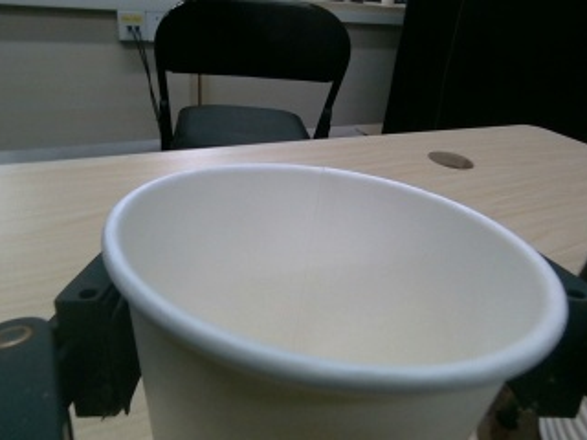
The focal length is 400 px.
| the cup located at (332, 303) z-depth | 0.104 meters. |
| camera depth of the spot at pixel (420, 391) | 0.045 meters. |
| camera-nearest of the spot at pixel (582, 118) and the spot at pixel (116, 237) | The spot at pixel (116, 237). |
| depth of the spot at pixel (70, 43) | 1.153 meters. |
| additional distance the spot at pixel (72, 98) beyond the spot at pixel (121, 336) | 1.158 meters. |
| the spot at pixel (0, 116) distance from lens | 1.169 meters. |
